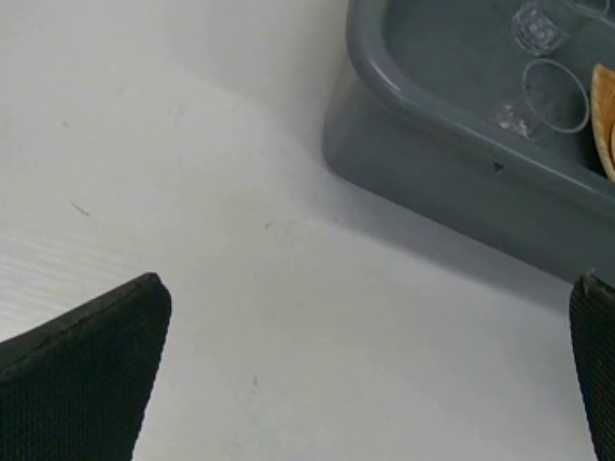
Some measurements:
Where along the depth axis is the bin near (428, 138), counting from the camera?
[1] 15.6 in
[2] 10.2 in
[1] 15.6 in
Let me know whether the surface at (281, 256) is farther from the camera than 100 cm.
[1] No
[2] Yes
[1] No
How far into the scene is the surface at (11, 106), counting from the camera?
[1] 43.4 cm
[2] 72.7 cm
[1] 43.4 cm
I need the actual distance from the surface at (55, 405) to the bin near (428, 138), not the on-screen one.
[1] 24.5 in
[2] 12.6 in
[2] 12.6 in
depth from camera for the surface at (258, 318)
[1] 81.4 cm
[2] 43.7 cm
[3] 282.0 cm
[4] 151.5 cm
[2] 43.7 cm
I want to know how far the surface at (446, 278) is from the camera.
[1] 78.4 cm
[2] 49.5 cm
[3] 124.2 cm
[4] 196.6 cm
[2] 49.5 cm
